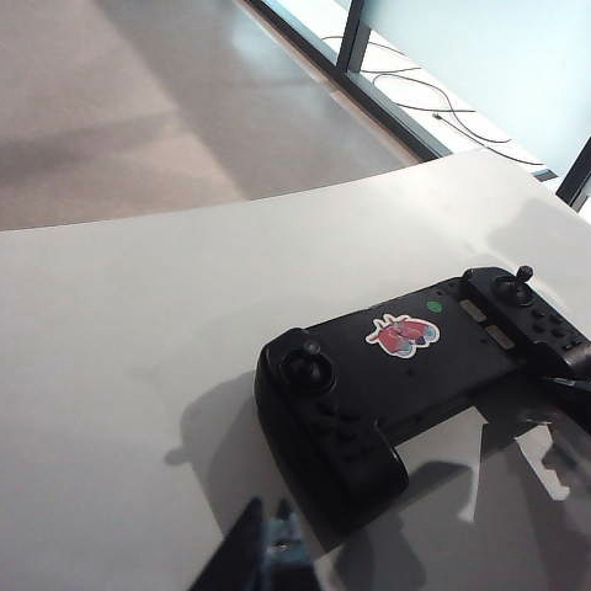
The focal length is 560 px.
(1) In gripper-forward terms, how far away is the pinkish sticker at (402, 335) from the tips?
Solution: 22.7 cm
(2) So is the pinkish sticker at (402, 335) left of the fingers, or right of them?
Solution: Right
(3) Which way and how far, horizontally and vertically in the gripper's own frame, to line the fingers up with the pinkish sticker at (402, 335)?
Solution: 5.7 cm right, 11.0 cm down
